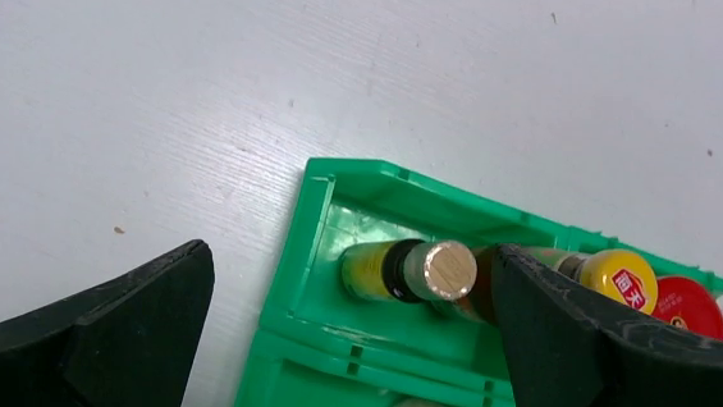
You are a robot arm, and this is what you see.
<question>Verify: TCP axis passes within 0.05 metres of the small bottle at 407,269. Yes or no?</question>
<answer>no</answer>
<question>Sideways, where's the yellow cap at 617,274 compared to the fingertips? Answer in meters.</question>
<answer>right by 0.114 metres</answer>
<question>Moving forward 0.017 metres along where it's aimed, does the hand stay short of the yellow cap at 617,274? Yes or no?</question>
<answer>yes</answer>
